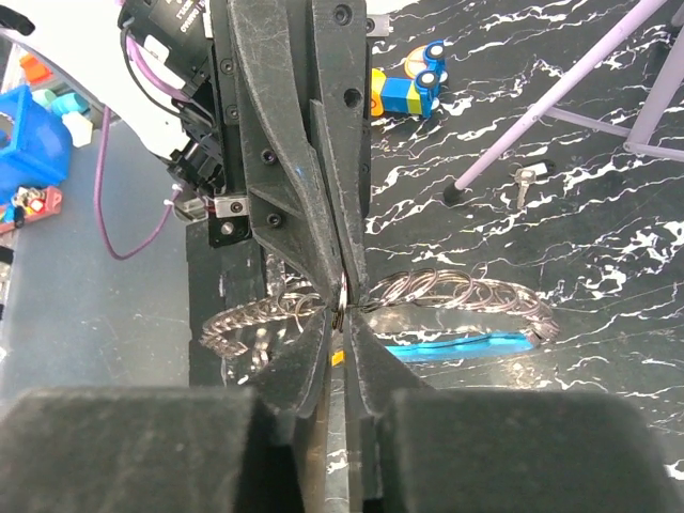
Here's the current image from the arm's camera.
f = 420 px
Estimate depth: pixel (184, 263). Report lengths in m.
0.643 m
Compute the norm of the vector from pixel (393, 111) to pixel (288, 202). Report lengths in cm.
49.9 cm
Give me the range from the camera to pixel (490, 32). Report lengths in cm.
62.2 cm
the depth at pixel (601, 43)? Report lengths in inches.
13.3 in
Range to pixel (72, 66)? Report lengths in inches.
15.9 in
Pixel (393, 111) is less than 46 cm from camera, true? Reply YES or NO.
NO
